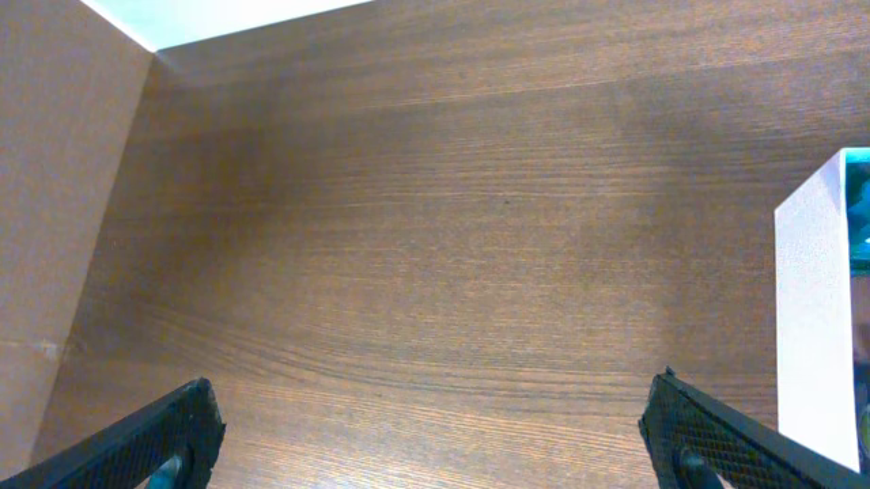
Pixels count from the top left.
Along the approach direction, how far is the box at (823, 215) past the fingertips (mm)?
146mm
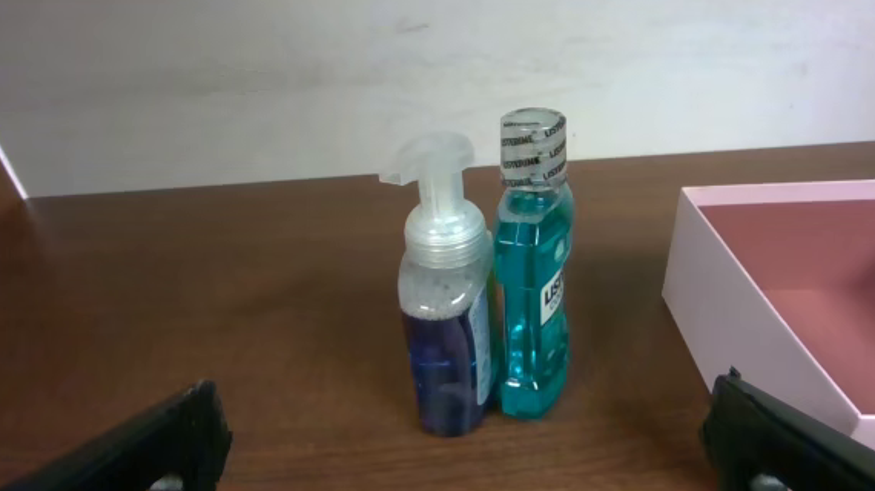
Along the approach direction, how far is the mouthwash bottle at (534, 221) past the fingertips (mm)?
149mm
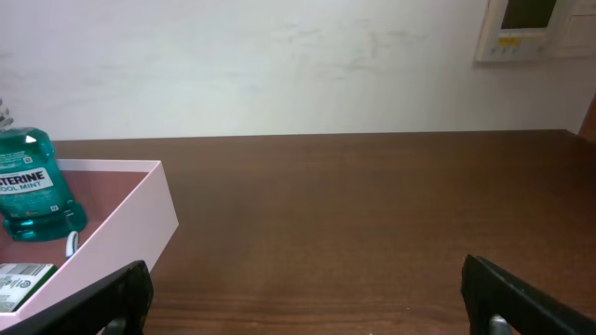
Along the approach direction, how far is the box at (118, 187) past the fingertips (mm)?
244mm
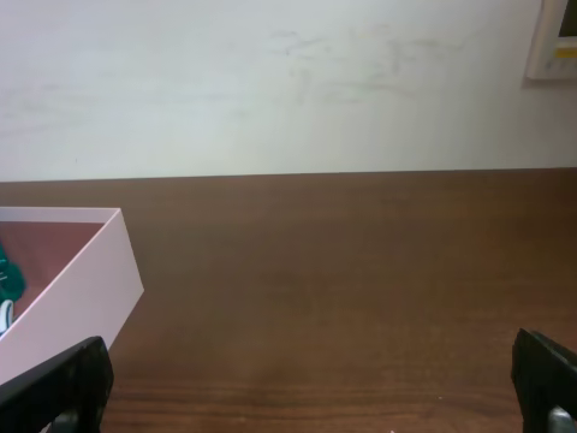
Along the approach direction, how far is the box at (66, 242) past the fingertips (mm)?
243mm
